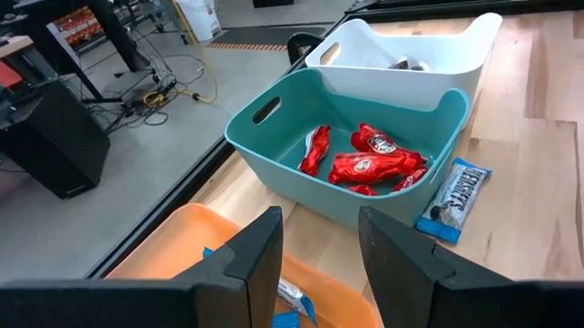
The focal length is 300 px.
how far in front of the tool tip is the blue-and-white bar at pixel (455, 199), along the approach
=> 0.130m
Gripper needs to go left or right to reach the blue-and-white bar at pixel (455, 199)?
=> right
